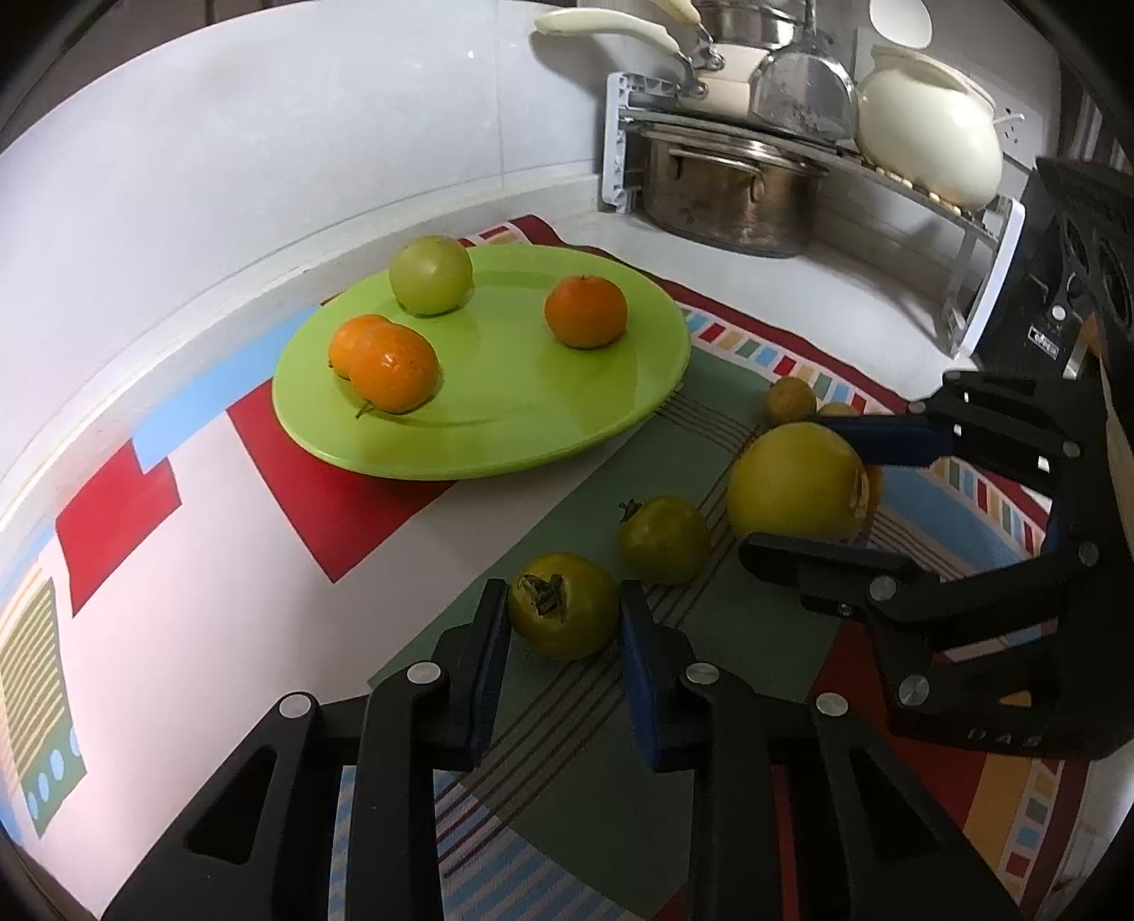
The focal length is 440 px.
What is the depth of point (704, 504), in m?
0.161
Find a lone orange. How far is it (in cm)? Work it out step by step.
Pixel: (586, 312)
Edges: (543, 313), (628, 313)
Apparent span = 628 - 543 = 85 px
Real span: about 4.2 cm
Distance = focal length * real span / apparent span = 440 * 4.2 / 85 = 21.7 cm
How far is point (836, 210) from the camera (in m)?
0.397
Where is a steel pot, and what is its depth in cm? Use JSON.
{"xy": [730, 188], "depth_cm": 30.3}
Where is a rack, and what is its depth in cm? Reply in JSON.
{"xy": [811, 147], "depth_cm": 23.8}
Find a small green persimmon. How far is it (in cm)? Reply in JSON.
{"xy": [563, 605], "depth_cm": 10.3}
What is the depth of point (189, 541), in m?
0.144
